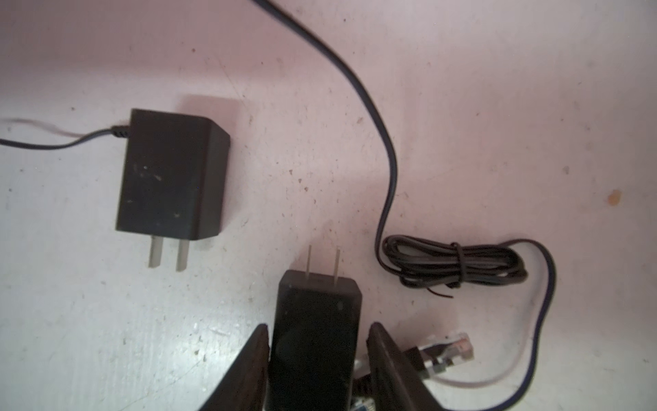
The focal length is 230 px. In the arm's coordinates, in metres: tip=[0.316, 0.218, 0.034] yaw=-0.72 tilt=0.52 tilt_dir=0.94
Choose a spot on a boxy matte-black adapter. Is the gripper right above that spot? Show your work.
Boxy matte-black adapter: pixel (317, 355)
Where the gripper would land: (312, 336)
Gap right in the image ≈ 0.002 m
Gap up in the image ≈ -0.004 m
Image right, in the arm's axes = (cos(yaw), sin(yaw)) = (cos(-0.72), sin(-0.72)) = (0.752, -0.659)
Image up, in the arm's axes = (-sin(yaw), cos(yaw)) = (0.659, 0.752)
Move = gap right × image right + gap up × image up = 0.002 × (0.752, -0.659) + (-0.004) × (0.659, 0.752) = (-0.001, -0.004) m
Target = tip + move = (0.316, 0.218) + (-0.001, -0.004) = (0.315, 0.214) m
Length of the move = √((-0.001)² + (-0.004)²) = 0.004 m
Lined up (within 0.02 m)? 0.004 < 0.02, so yes
